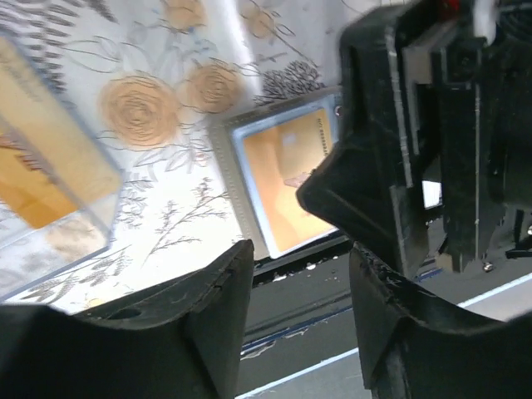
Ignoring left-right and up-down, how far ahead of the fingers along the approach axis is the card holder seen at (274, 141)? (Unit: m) 0.078 m
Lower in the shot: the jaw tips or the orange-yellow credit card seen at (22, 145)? the jaw tips
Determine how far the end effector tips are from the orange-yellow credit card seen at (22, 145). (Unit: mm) 149 mm
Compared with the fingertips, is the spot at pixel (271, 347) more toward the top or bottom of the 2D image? bottom
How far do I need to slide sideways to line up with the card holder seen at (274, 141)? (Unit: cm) left 1.5 cm
